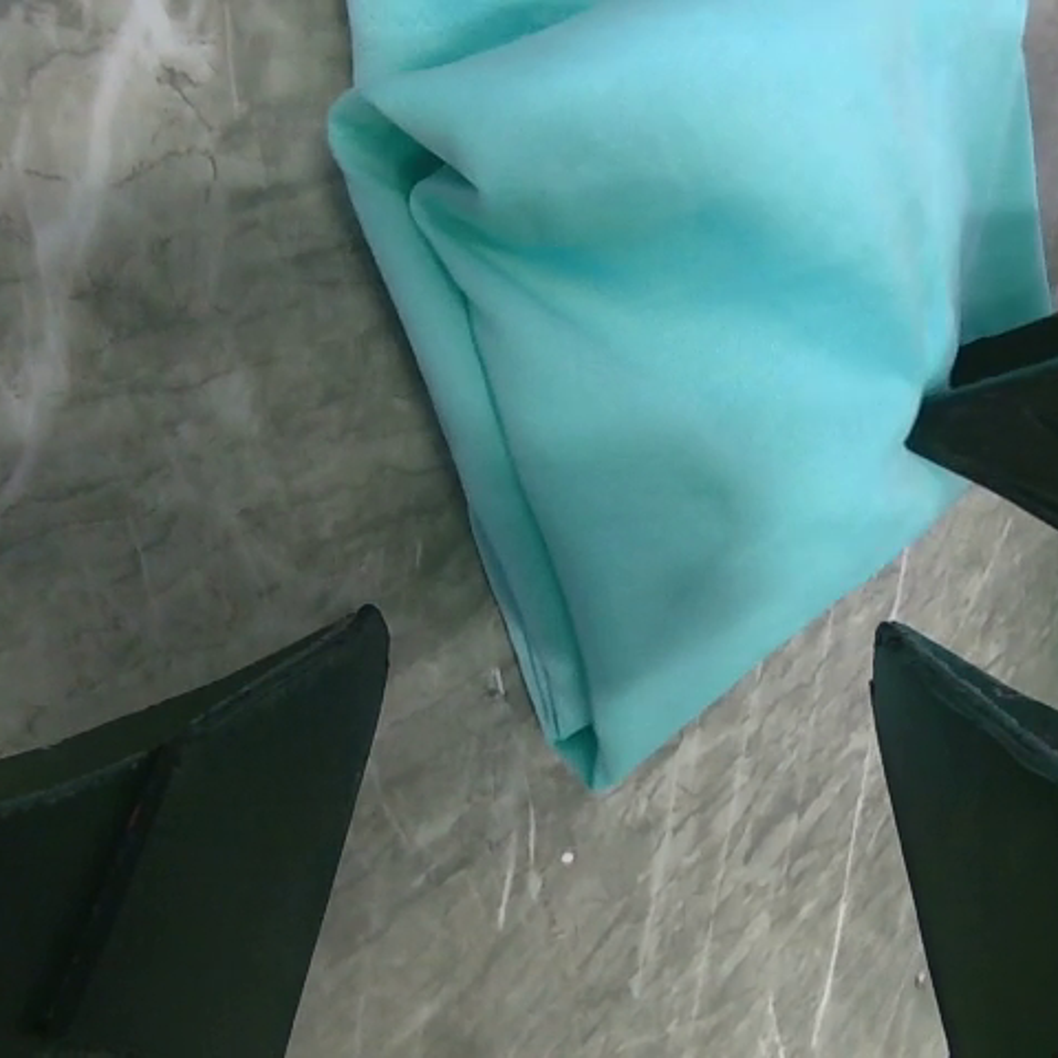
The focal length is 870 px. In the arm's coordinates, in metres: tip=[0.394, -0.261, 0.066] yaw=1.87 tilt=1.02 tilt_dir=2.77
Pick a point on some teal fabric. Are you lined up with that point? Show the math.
Teal fabric: pixel (691, 241)
Going straight down, the gripper lands at: (467, 590)
Gap right in the image ≈ 0.027 m
Gap up in the image ≈ 0.070 m
Image right, in the arm's axes = (cos(yaw), sin(yaw)) = (cos(1.87), sin(1.87)) = (-0.295, 0.956)
Image up, in the arm's axes = (-sin(yaw), cos(yaw)) = (-0.956, -0.295)
Move = gap right × image right + gap up × image up = 0.027 × (-0.295, 0.956) + 0.070 × (-0.956, -0.295) = (-0.075, 0.005) m
Goal = tip + move = (0.394, -0.261) + (-0.075, 0.005) = (0.319, -0.256) m
Distance to move = √((-0.075)² + 0.005²) = 0.075 m
Lined up (within 0.02 m)? 0.075 ≥ 0.02, so no
